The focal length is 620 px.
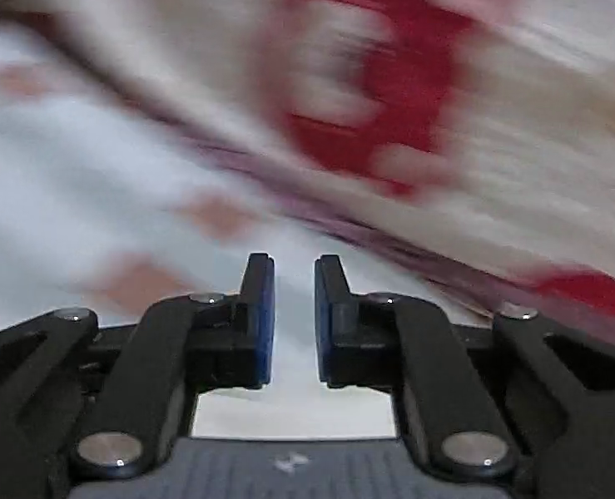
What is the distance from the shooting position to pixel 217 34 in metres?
0.581

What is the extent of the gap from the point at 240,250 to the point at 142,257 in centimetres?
9.1

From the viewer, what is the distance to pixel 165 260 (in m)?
0.474

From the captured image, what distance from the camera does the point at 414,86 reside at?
0.546 metres

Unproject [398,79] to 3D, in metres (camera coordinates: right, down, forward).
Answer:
(0.083, -0.153, 0.548)

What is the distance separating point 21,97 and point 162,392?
54.4 cm

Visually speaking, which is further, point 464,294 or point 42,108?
point 464,294

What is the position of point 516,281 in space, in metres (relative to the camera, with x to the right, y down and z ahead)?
(0.209, 0.037, 0.604)

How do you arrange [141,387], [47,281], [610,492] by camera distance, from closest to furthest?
[610,492]
[141,387]
[47,281]

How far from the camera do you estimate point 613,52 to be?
485 mm

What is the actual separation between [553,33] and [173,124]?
0.381 m

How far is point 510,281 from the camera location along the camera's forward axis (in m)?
0.607

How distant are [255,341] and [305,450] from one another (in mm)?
40

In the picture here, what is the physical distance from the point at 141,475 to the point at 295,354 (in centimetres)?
40.0

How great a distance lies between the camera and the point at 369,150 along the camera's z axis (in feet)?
1.915

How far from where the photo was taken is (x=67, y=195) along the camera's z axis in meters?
0.472

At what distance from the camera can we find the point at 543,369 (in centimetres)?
8.2

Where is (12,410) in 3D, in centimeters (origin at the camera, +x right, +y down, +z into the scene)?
(-3.5, 2.1, 6.9)

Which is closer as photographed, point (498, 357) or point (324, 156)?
point (498, 357)

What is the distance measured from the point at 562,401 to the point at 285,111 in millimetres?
545

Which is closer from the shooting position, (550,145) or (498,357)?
(498,357)

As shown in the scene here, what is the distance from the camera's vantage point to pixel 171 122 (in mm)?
619

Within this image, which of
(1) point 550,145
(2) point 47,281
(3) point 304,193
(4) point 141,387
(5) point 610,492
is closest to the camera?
(5) point 610,492
